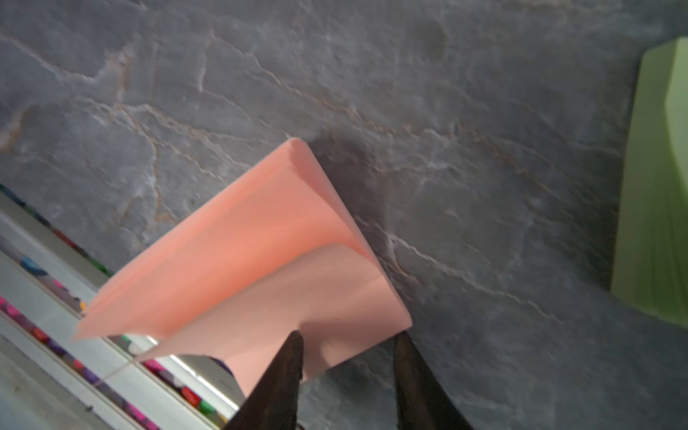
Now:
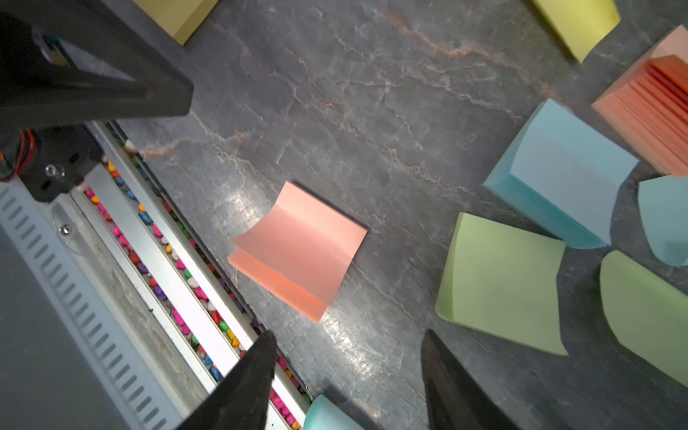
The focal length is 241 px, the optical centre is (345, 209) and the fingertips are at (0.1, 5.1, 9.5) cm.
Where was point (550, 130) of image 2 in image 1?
out of view
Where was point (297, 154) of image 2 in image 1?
[235, 56]
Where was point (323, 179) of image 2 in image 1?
[299, 90]
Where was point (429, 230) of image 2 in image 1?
[566, 126]
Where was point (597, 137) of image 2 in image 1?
out of view
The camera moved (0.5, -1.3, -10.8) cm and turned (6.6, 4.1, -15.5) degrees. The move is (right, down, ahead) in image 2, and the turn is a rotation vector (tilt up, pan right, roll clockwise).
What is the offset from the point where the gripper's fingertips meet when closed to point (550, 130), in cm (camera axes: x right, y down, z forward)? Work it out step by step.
In image 1: out of view, so can't triangulate
Depth ≈ 18.2 cm
Right of the camera ≈ 15.5 cm
Down from the camera ≈ -5.5 cm
From the fingertips = (right, down, depth) - fingertips = (15.5, -5.5, 18.2) - (0.1, 5.1, 9.5) = (15.4, -10.6, 8.7) cm
If I closed now, would that point be between the fingertips? no
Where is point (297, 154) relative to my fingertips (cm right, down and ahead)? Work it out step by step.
In image 1: (235, 56)
Lens distortion: small
With the camera's turn undone = (235, 56) rotated by (-6.6, -4.1, 15.5) degrees = (262, 64)
Parallax in y = 64 - 154 = -90 px
Pixels from centre = 64 - 209 = -145 px
Depth = (focal length * move down - pixels from centre * move ahead) / parallax = (241 * (-1.3) - (-145) * (-10.8)) / (-90) = (-313.3 - 1566) / (-90) = -1879.3 / (-90) = 20.9 cm
Right of the camera ≈ -4.1 cm
Down from the camera ≈ -4.4 cm
From the fingertips = (right, down, depth) - fingertips = (-4.1, -4.4, 20.9) - (0.1, 5.1, 9.5) = (-4.2, -9.5, 11.4) cm
If I closed now, would that point be between the fingertips? no
